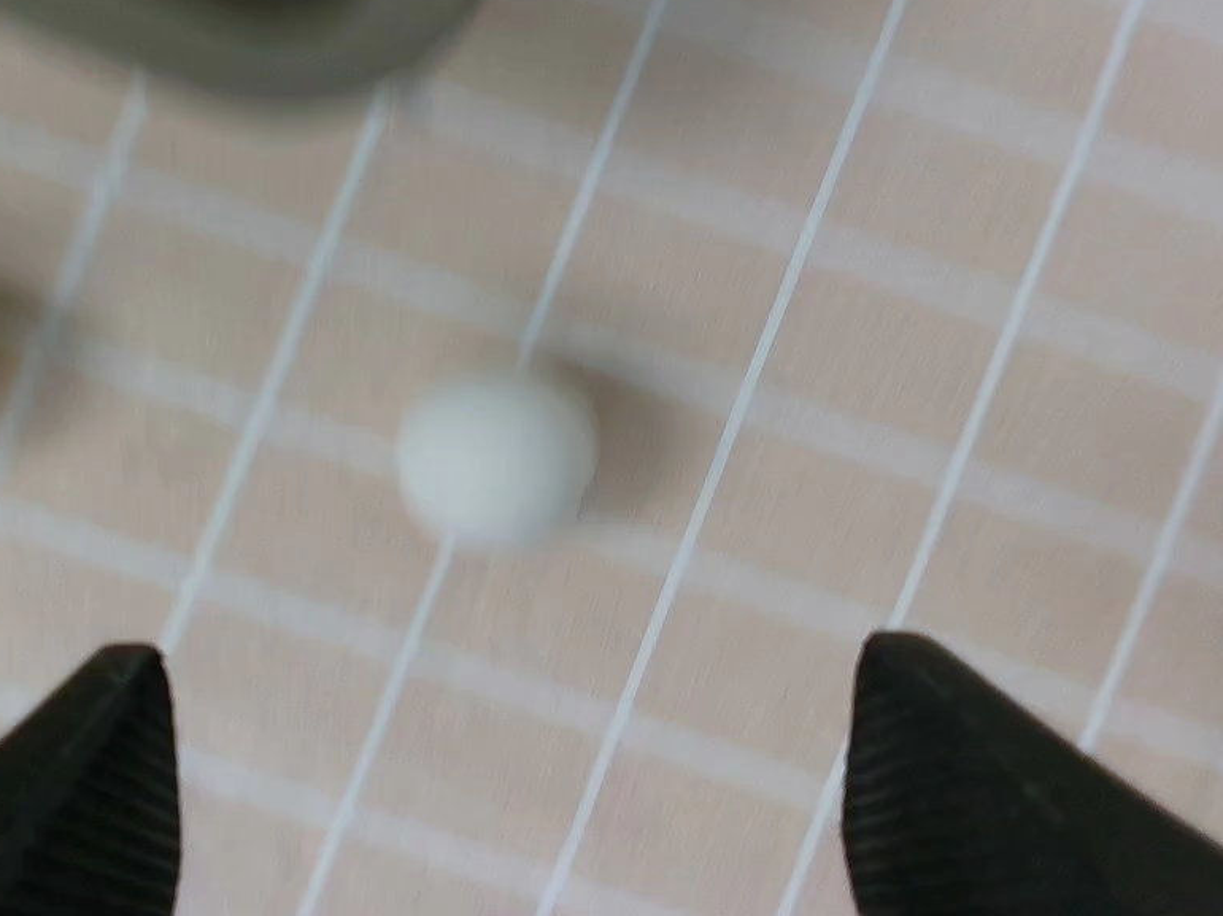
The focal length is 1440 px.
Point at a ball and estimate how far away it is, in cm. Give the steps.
Position in the image: (494, 450)
Endpoints: (397, 459), (596, 459)
Size in pixels = 596 - 397 = 199 px
Actual size ≈ 3.8 cm
Distance = focal length * actual size / size in pixels = 1440 * 3.8 / 199 = 27.5 cm
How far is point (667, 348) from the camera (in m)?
0.298
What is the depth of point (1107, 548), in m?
0.302
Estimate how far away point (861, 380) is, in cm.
29.9
